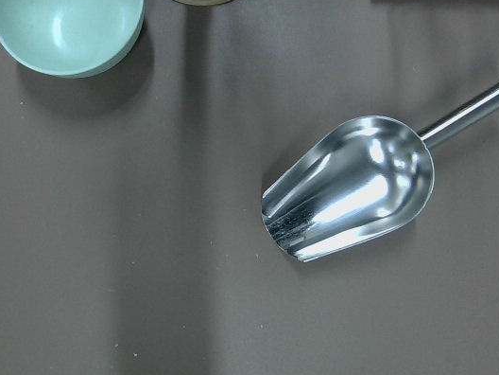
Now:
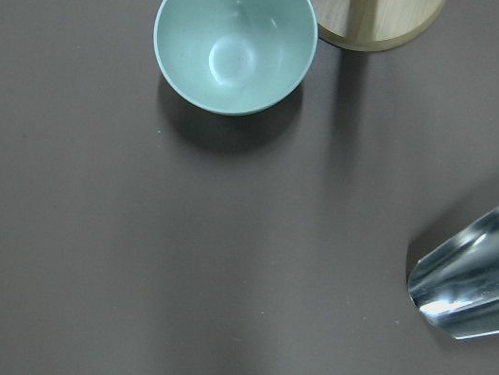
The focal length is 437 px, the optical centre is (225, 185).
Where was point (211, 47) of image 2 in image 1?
[58, 16]
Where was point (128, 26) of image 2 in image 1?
out of view
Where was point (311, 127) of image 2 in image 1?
[164, 82]
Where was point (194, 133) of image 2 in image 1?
[54, 101]
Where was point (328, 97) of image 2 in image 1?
[177, 52]
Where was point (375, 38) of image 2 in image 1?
out of view
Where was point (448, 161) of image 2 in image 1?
[293, 99]
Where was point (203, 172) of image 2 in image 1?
[66, 137]
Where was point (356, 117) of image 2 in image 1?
[205, 68]
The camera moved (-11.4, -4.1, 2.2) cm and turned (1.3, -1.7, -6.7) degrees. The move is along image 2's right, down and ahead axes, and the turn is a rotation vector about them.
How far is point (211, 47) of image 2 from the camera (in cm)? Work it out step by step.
Same point in image 1: (58, 16)
Lens distortion: small
Without the rotation = (58, 16) rotated by (-1.3, 1.7, 6.7) degrees = (94, 12)
Parallax in x = 94 - 211 = -117 px
Pixels from centre = 94 - 225 = -131 px
Depth = (focal length * move right - pixels from centre * move ahead) / parallax = (437 * (-11.4) - (-131) * 2.2) / (-117) = (-4981.8 - (-288.2)) / (-117) = -4693.6 / (-117) = 40.1 cm
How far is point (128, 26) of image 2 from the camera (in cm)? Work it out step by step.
Same point in image 1: out of view, so can't triangulate
Depth ≈ 42.7 cm
